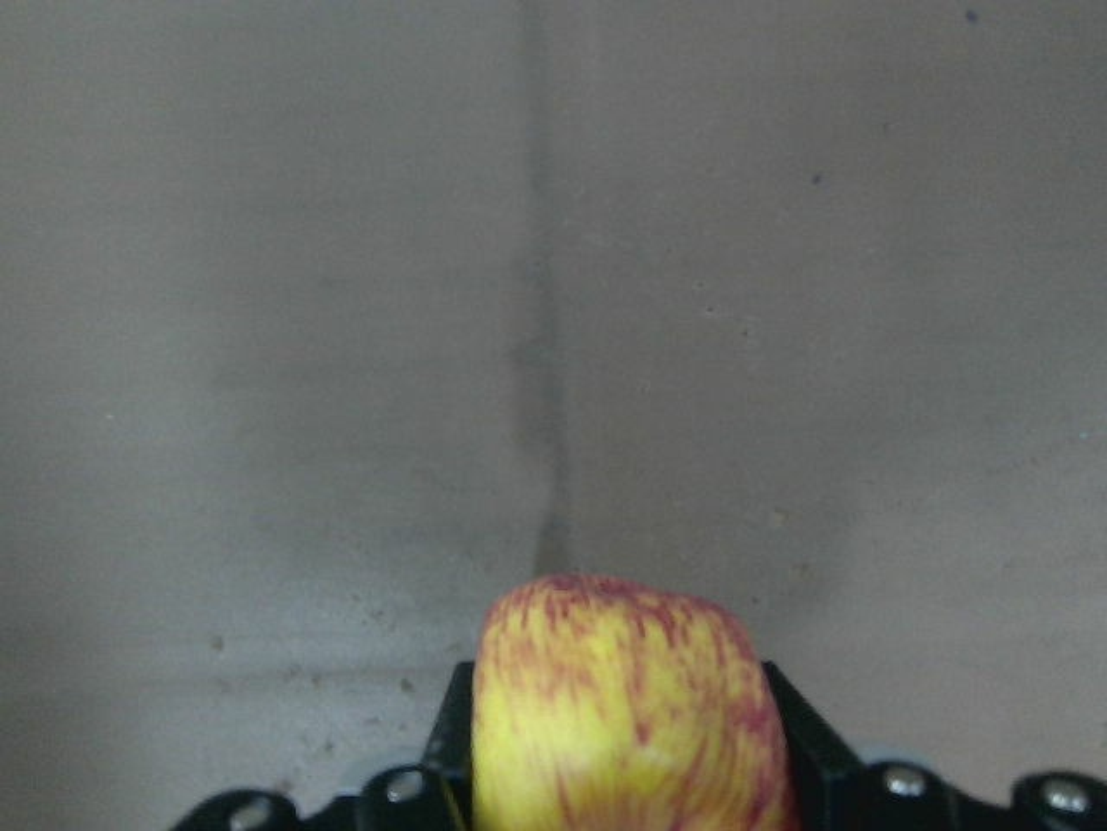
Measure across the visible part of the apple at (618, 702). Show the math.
True size ≈ 4.8 cm
Endpoints: (474, 702), (774, 702)
Size in the image = 774 - 474 = 300 px
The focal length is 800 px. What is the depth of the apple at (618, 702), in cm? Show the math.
Depth = focal length × true size / size in the image = 800 × 4.8 / 300 = 12.8 cm
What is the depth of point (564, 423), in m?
0.185
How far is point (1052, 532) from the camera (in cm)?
18.6
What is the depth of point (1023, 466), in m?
0.185
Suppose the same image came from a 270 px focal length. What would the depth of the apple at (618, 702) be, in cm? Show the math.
Depth = focal length × true size / size in the image = 270 × 4.8 / 300 = 4.3 cm
